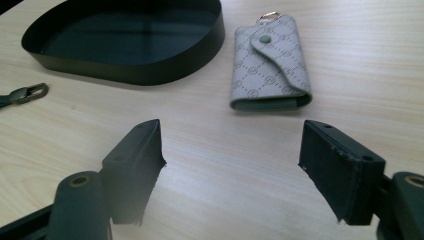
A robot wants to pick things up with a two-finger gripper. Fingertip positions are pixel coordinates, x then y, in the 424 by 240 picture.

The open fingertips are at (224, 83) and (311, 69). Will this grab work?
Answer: Yes

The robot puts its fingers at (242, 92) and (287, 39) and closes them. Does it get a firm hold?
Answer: No

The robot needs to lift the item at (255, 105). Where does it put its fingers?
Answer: [[223, 66], [313, 60]]

